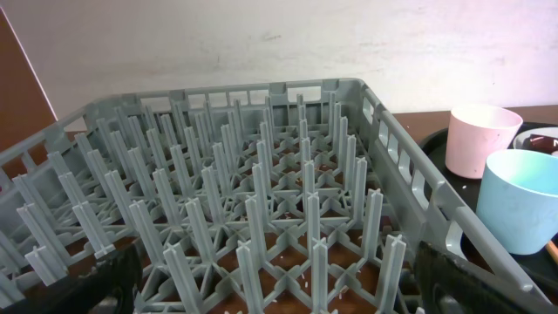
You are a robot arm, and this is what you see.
<question>How far off are the gripper fingertips from the light-blue cup located at (518, 196)? No need to be exact.</question>
<answer>0.25 m</answer>
<question>Are the gripper fingertips closer than 1 m to the pink cup located at (500, 121)? (yes/no)</question>
<answer>yes</answer>
